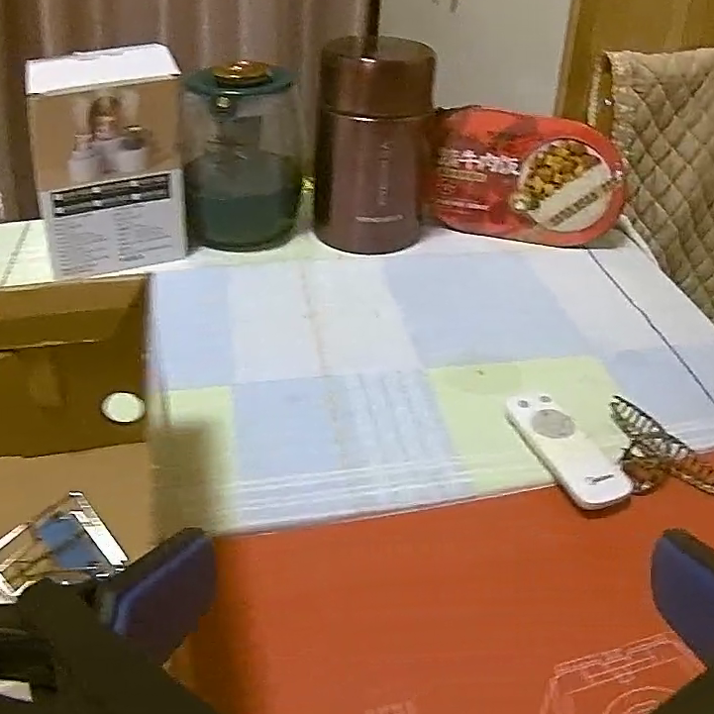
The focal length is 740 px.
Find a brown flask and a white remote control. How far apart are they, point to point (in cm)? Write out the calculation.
Brown flask: at (375, 84), depth ≈ 62.7 cm
White remote control: at (552, 433), depth ≈ 50.5 cm
Offset across the image ≈ 32.4 cm
Depth offset = 62.7 - 50.5 = 12.2 cm
Straight-line distance = sqrt(offset across the image^2 + depth offset^2) = sqrt(32.4^2 + 12.2^2) = 34.6 cm
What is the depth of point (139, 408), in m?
0.46
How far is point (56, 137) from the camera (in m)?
0.54
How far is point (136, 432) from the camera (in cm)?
46.5
